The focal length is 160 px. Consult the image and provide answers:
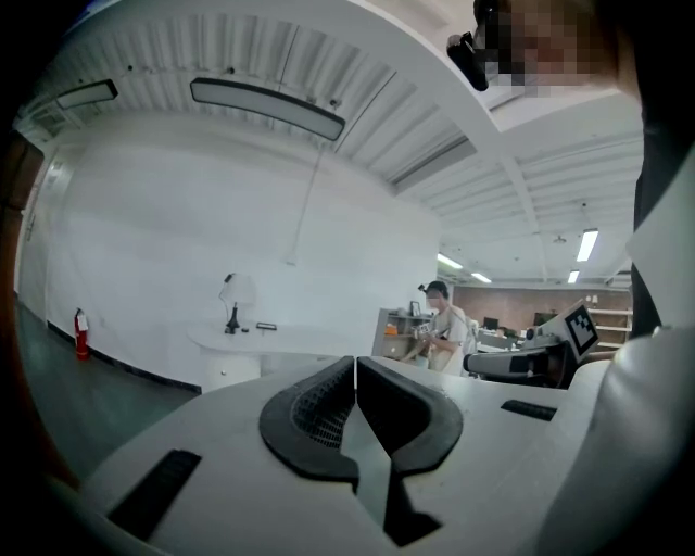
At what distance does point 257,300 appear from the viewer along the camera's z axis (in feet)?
3.97

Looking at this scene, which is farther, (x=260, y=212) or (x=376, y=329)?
(x=376, y=329)

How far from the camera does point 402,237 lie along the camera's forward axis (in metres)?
1.86

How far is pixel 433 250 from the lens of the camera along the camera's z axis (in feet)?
7.05

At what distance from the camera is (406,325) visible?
1801 mm

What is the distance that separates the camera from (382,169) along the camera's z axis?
5.392 feet

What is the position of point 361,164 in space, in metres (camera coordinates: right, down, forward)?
(0.126, -1.271, 1.615)

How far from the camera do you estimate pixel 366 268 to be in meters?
1.65

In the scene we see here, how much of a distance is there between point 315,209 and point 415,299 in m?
1.56

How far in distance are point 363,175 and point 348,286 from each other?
4.015ft

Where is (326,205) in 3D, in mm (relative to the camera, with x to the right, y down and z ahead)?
(-219, -676, 1449)

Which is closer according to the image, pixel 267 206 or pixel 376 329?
pixel 267 206

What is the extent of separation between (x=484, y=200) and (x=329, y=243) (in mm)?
2003

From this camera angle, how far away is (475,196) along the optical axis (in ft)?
5.25

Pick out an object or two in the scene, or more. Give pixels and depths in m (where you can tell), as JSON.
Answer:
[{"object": "red extinguisher", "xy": [79, 332]}, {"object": "table", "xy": [244, 337], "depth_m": 0.899}]

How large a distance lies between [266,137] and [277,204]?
72.9cm

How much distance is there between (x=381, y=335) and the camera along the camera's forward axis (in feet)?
5.43
